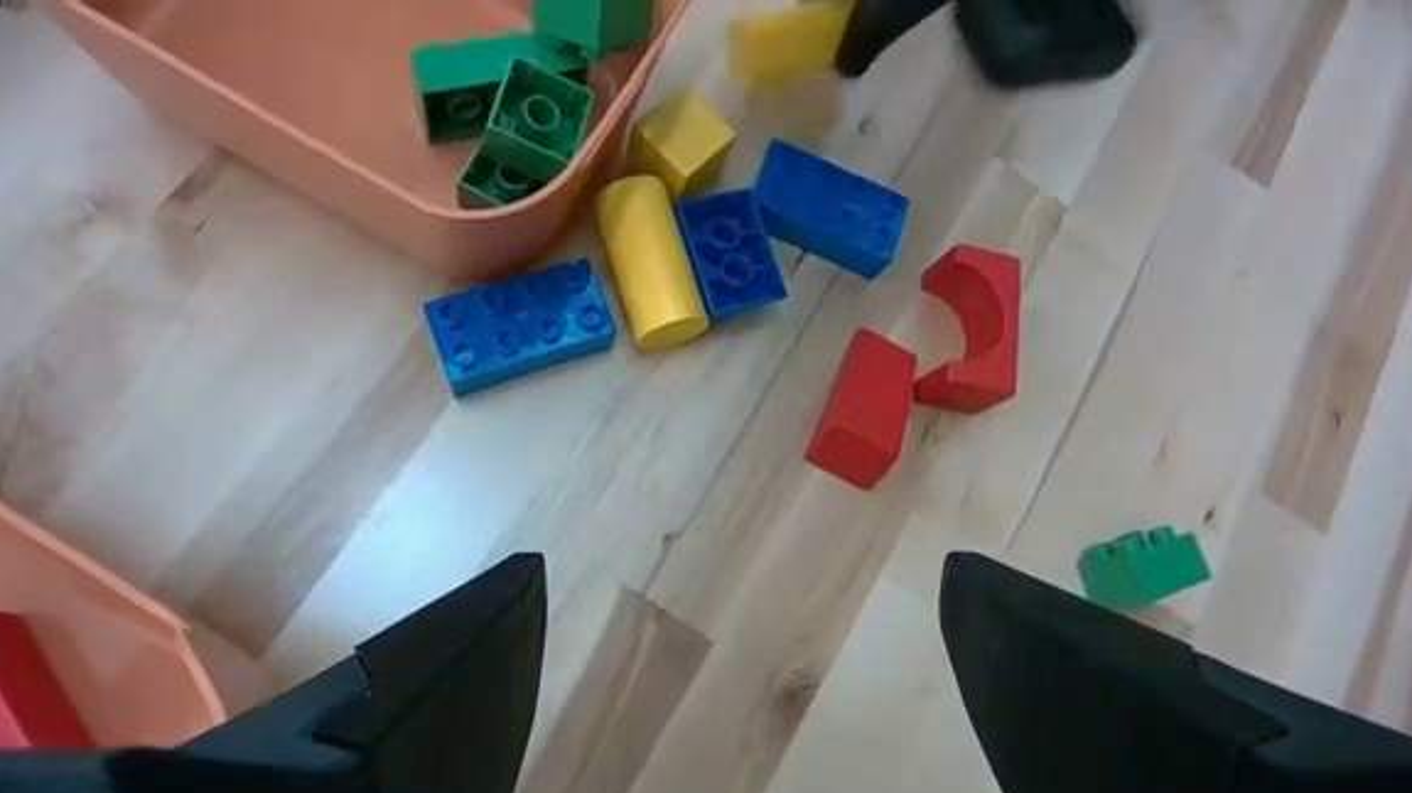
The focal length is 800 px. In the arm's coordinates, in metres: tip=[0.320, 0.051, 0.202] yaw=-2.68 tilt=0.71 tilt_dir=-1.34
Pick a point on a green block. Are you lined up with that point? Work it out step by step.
Green block: pixel (460, 69)
Spot straight below the gripper: (605, 674)
Gap right in the image ~ -0.064 m
Gap up in the image ~ 0.212 m
Image right, in the arm's axes = (cos(yaw), sin(yaw)) = (cos(-2.68), sin(-2.68)) = (-0.895, -0.445)
Image up, in the arm's axes = (-sin(yaw), cos(yaw)) = (0.445, -0.895)
Move = gap right * image right + gap up * image up = -0.064 * (-0.895, -0.445) + 0.212 * (0.445, -0.895) = (0.152, -0.161) m
Target = tip + move = (0.320, 0.051) + (0.152, -0.161) = (0.472, -0.110) m
Distance to move = sqrt(0.152**2 + (-0.161)**2) = 0.221 m
Lined up (within 0.02 m)? 0.221 >= 0.02, so no
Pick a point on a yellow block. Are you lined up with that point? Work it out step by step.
Yellow block: pixel (656, 286)
Spot straight below the gripper: (605, 674)
Gap right in the image ~ 0.012 m
Gap up in the image ~ 0.136 m
Image right, in the arm's axes = (cos(yaw), sin(yaw)) = (cos(-2.68), sin(-2.68)) = (-0.895, -0.445)
Image up, in the arm's axes = (-sin(yaw), cos(yaw)) = (0.445, -0.895)
Move = gap right * image right + gap up * image up = 0.012 * (-0.895, -0.445) + 0.136 * (0.445, -0.895) = (0.050, -0.127) m
Target = tip + move = (0.320, 0.051) + (0.050, -0.127) = (0.370, -0.076) m
Distance to move = sqrt(0.050**2 + (-0.127)**2) = 0.136 m
Lined up (within 0.02 m)? 0.136 >= 0.02, so no
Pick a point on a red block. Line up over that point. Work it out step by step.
Red block: pixel (858, 433)
Spot straight below the gripper: (605, 674)
Gap right in the image ~ 0.090 m
Gap up in the image ~ 0.086 m
Image right, in the arm's axes = (cos(yaw), sin(yaw)) = (cos(-2.68), sin(-2.68)) = (-0.895, -0.445)
Image up, in the arm's axes = (-sin(yaw), cos(yaw)) = (0.445, -0.895)
Move = gap right * image right + gap up * image up = 0.090 * (-0.895, -0.445) + 0.086 * (0.445, -0.895) = (-0.042, -0.117) m
Target = tip + move = (0.320, 0.051) + (-0.042, -0.117) = (0.278, -0.066) m
Distance to move = sqrt((-0.042)**2 + (-0.117)**2) = 0.124 m
Lined up already (within 0.02 m)? 0.124 >= 0.02, so no
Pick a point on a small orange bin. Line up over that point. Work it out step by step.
Small orange bin: pixel (281, 74)
Spot straight below the gripper: (605, 674)
Gap right in the image ~ -0.137 m
Gap up in the image ~ 0.226 m
Image right, in the arm's axes = (cos(yaw), sin(yaw)) = (cos(-2.68), sin(-2.68)) = (-0.895, -0.445)
Image up, in the arm's axes = (-sin(yaw), cos(yaw)) = (0.445, -0.895)
Move = gap right * image right + gap up * image up = -0.137 * (-0.895, -0.445) + 0.226 * (0.445, -0.895) = (0.223, -0.141) m
Target = tip + move = (0.320, 0.051) + (0.223, -0.141) = (0.543, -0.090) m
Distance to move = sqrt(0.223**2 + (-0.141)**2) = 0.264 m
Lined up already (within 0.02 m)? 0.264 >= 0.02, so no
